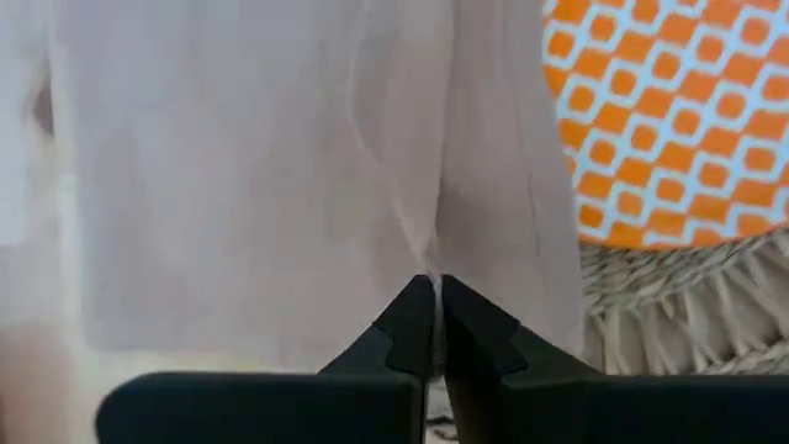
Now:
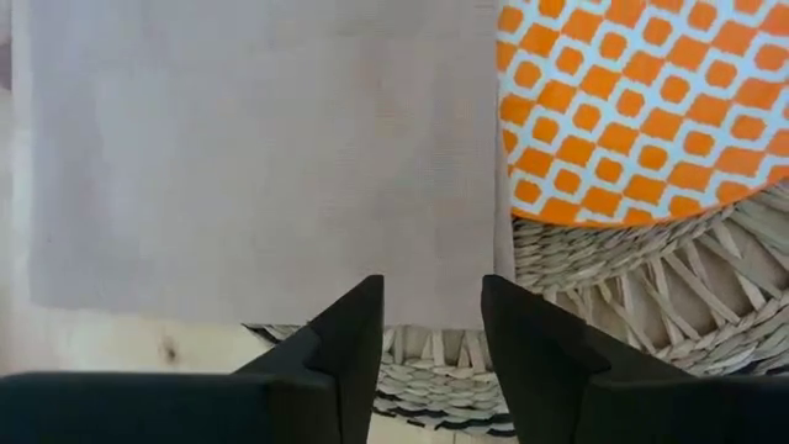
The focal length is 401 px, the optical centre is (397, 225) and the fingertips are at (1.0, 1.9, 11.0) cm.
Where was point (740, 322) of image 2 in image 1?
out of view
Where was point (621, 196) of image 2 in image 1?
[686, 216]
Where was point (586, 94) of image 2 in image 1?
[641, 115]
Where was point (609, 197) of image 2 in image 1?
[674, 218]
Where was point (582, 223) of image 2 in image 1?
[650, 247]
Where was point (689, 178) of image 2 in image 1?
[752, 195]
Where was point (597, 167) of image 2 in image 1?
[658, 187]
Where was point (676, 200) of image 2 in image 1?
[743, 217]
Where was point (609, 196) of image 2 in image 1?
[674, 217]
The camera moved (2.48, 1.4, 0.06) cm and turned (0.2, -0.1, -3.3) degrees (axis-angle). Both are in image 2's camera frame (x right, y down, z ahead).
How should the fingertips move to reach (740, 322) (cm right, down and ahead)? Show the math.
Same point in image 1: out of view, so can't triangulate
Depth ≈ 15.7 cm
Right of the camera ≈ 13.6 cm
Down from the camera ≈ 3.8 cm
From the fingertips = (right, down, depth) - fingertips = (13.6, 3.8, 15.7) - (1.0, 1.9, 11.0) = (12.6, 1.9, 4.7) cm
If I closed now, would that point be between the fingertips? no
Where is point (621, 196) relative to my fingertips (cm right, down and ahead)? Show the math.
Same point in image 1: (686, 216)
Lens distortion: small
Without the rotation = (686, 216) rotated by (-0.2, 0.1, 3.3) degrees = (687, 234)
Shift in x = 687 - 621 = 66 px
Pixels from centre = 687 - 397 = 290 px
Depth = (focal length * move right - pixels from centre * move ahead) / shift = (401 * 2.48 - 290 * 0.06) / 66 = (994.48 - 17.4) / 66 = 977.08 / 66 = 14.8 cm
Right of the camera = (x - centre x) * depth / focal length = (621 - 397) * 14.8 / 401 = 8.3 cm
Down from the camera = (y - centre y) * depth / focal length = (196 - 225) * 14.8 / 401 = -1.1 cm
From the fingertips = (right, down, depth) - fingertips = (8.3, -1.1, 14.8) - (1.0, 1.9, 11.0) = (7.3, -3.0, 3.8) cm
If I closed now, would that point be between the fingertips? no
